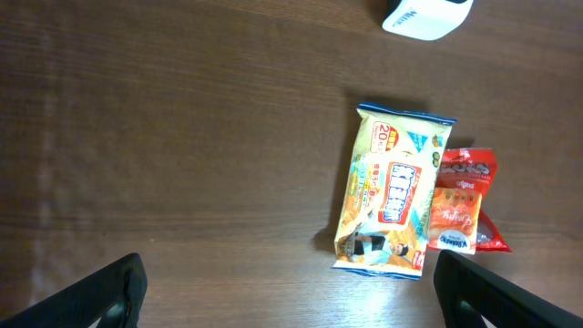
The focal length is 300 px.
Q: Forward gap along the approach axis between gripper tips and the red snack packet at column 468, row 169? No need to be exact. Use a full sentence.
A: The approach depth from the fingertips to the red snack packet at column 468, row 169 is about 30 centimeters.
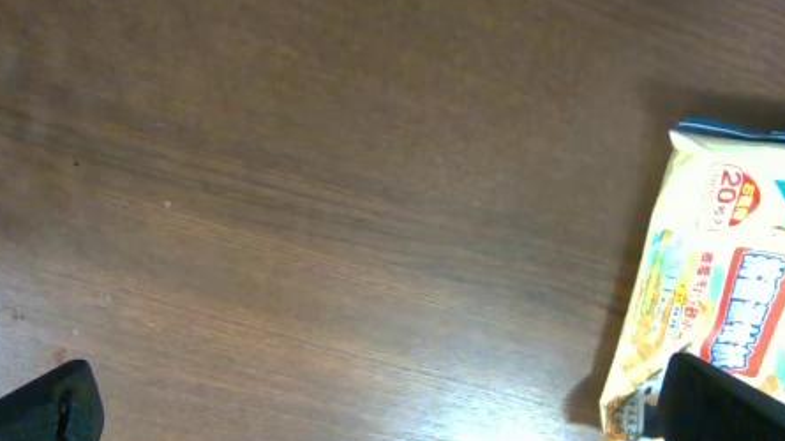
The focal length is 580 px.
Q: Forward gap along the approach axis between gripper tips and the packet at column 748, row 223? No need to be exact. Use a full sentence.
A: The approach depth from the fingertips to the packet at column 748, row 223 is about 21 centimeters.
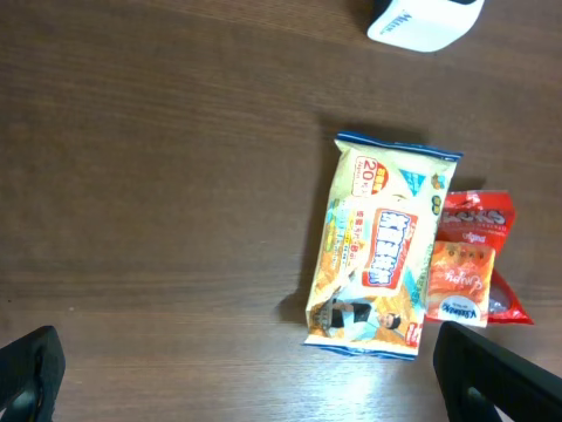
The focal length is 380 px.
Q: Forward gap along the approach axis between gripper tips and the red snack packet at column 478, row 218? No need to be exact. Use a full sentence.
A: The approach depth from the fingertips to the red snack packet at column 478, row 218 is about 30 centimeters.
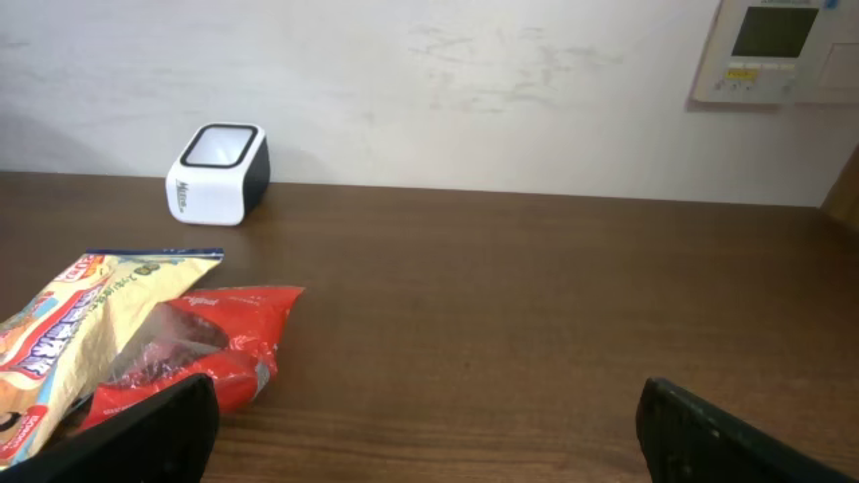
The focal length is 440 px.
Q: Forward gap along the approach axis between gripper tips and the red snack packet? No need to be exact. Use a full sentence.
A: The approach depth from the fingertips to the red snack packet is about 17 centimeters.
